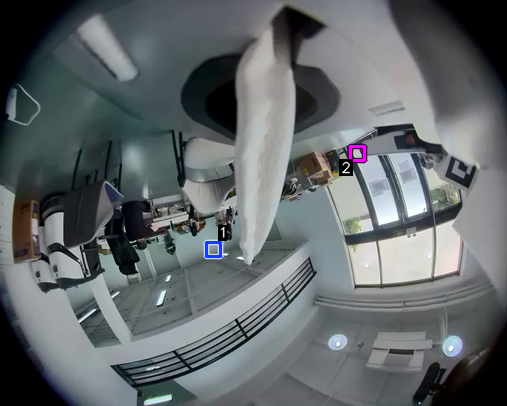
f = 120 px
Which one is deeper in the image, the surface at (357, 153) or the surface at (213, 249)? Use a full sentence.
Between the surface at (213, 249) and the surface at (357, 153), the greater distance from the camera belongs to the surface at (213, 249).
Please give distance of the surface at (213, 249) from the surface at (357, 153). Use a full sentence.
The actual distance between the surface at (213, 249) and the surface at (357, 153) is close to 7.13 meters.
